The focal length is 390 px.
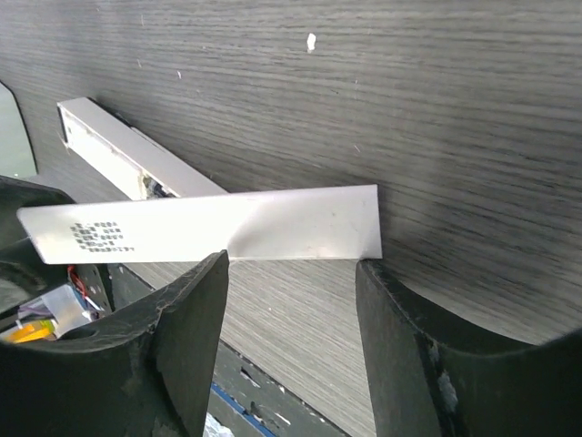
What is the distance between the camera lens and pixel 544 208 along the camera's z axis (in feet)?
0.327

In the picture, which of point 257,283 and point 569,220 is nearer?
point 569,220

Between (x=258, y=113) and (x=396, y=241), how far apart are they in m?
0.074

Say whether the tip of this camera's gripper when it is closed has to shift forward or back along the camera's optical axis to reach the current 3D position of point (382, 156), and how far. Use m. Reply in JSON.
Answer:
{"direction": "back", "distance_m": 0.023}

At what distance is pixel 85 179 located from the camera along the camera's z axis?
0.327m

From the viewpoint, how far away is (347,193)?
131mm

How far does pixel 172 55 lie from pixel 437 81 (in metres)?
0.127

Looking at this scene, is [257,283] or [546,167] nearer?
[546,167]

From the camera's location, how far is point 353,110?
12.7cm

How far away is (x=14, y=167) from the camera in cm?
39.4

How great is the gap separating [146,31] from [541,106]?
17.2cm

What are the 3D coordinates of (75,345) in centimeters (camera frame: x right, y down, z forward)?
(-3.2, 1.9, 5.8)

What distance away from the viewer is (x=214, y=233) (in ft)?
0.498

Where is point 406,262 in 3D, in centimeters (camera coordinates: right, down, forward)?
(4.0, 1.5, 13.7)

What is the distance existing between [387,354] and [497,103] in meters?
0.068

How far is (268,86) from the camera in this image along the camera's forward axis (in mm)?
148

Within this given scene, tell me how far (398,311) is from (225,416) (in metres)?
0.275

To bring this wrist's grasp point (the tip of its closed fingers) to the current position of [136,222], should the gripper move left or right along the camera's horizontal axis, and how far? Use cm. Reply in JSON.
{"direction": "left", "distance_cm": 6.1}

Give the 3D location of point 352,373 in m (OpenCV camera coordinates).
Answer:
(0.029, 0.073, 0.184)

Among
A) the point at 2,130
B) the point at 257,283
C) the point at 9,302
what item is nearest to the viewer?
the point at 9,302

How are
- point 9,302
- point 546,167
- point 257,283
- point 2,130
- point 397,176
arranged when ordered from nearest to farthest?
point 546,167 < point 397,176 < point 9,302 < point 257,283 < point 2,130

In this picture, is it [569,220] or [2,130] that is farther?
[2,130]

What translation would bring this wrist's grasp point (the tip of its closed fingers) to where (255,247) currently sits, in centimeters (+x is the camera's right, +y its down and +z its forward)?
(-1.3, -0.6, 0.1)

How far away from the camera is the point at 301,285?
0.603 feet

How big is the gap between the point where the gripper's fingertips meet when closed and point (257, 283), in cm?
6.5

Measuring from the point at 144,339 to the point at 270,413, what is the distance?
22.2cm

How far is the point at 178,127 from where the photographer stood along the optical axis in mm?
201
